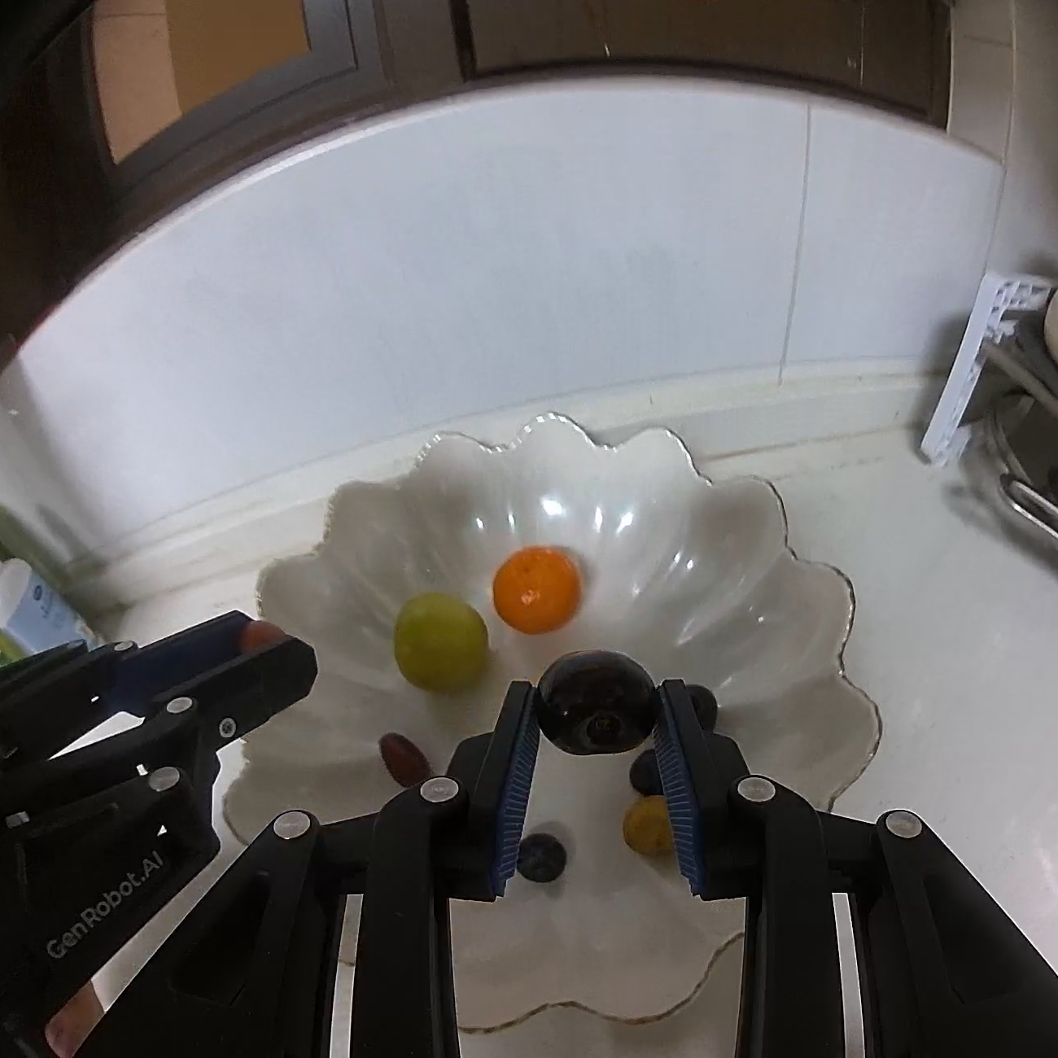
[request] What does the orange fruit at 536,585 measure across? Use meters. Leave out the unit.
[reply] 0.044
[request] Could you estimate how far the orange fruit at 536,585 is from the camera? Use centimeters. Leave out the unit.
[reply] 24.3
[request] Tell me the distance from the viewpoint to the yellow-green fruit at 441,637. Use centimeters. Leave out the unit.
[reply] 21.9
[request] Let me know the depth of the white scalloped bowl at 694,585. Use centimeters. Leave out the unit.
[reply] 25.3
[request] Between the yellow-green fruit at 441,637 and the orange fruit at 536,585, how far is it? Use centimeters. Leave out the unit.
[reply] 5.3
